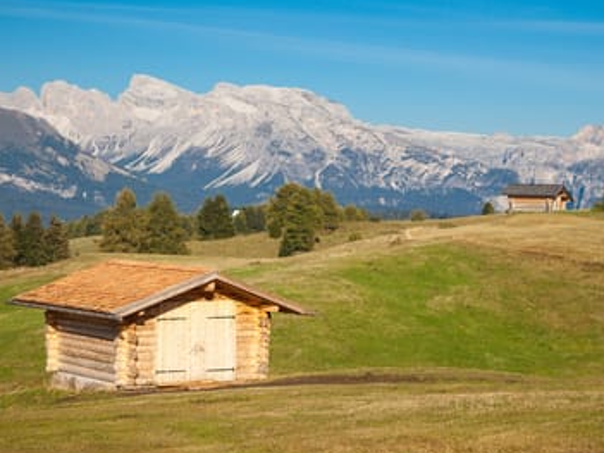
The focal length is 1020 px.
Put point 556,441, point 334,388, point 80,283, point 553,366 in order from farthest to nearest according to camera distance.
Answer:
point 553,366, point 80,283, point 334,388, point 556,441

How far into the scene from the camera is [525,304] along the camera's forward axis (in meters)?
68.4

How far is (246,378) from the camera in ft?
153

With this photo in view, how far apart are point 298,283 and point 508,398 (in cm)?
3800

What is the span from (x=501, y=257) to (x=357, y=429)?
52.7 m

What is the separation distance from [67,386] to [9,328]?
2033cm

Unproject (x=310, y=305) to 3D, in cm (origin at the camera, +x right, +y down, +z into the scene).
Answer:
(55, 496, 6402)

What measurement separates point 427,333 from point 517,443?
39.2 m

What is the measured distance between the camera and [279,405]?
3365cm

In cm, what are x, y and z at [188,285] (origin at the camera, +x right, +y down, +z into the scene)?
(-480, 248, 4364)

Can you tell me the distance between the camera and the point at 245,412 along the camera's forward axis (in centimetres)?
3224

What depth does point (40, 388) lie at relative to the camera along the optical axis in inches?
1831

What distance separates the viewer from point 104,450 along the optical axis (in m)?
26.2

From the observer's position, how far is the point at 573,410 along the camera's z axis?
28589mm

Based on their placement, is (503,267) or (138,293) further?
(503,267)

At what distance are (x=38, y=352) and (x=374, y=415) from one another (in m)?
34.8

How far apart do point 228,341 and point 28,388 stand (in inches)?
366

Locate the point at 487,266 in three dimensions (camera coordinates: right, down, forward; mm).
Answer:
(14016, 2999, 76205)

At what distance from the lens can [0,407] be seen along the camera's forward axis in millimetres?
41955

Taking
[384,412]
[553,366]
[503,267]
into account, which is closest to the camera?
[384,412]

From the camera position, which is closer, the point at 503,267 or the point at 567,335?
the point at 567,335

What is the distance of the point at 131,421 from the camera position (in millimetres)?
31300

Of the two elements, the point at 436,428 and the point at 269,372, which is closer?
the point at 436,428
